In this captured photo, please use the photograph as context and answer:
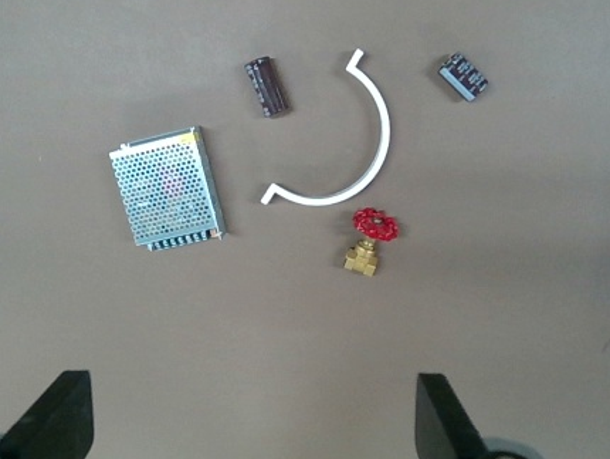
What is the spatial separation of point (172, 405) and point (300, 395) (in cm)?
16.4

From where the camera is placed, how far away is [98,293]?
26.61 inches

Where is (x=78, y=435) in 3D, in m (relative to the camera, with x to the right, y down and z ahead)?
(-0.059, 0.054, 0.145)

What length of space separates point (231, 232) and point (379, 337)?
217 millimetres

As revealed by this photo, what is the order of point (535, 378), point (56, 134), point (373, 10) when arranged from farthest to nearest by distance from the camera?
point (535, 378) > point (56, 134) > point (373, 10)

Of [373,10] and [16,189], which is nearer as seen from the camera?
[373,10]

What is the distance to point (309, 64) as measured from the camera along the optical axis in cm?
60.1

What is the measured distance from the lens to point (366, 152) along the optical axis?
0.62 m

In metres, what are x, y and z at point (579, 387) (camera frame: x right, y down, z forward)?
(0.328, 0.188, 0.677)

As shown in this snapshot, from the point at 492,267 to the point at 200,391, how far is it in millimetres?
387

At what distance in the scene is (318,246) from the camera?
650 mm

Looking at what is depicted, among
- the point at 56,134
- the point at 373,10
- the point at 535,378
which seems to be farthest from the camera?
the point at 535,378

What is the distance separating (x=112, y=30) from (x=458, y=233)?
0.46 metres

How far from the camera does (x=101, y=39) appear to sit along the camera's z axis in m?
0.60

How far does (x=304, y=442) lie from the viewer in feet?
2.33

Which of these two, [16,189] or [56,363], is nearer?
[16,189]

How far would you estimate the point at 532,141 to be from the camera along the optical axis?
0.61m

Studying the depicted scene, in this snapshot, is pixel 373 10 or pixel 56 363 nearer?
pixel 373 10

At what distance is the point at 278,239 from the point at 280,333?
117mm

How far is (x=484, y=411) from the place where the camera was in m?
0.69

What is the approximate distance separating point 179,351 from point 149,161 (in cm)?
24.4

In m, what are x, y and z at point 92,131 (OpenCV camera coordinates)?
(-0.248, -0.115, 0.629)

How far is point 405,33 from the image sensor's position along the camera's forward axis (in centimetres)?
58.9
